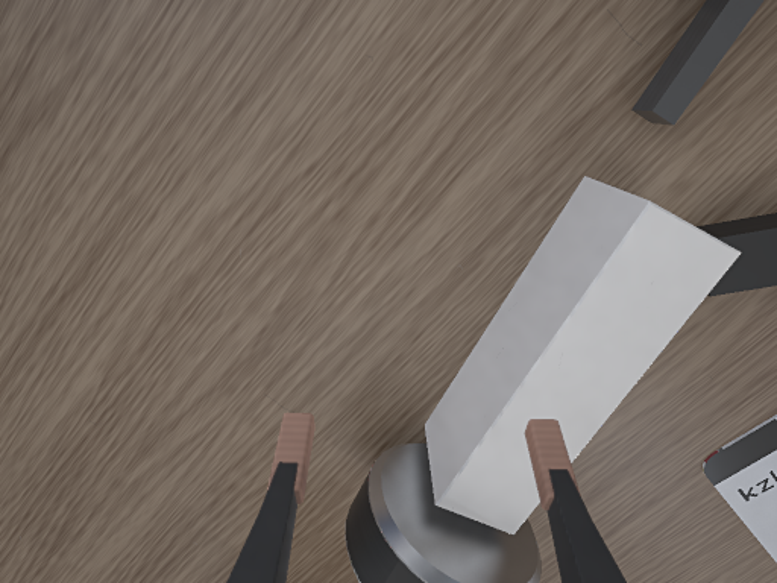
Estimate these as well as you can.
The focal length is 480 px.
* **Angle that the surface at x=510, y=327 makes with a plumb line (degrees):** 0
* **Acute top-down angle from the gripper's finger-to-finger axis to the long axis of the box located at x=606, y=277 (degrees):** 64
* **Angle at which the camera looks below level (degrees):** 68
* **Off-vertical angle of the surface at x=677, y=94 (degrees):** 90
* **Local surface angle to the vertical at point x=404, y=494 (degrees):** 0
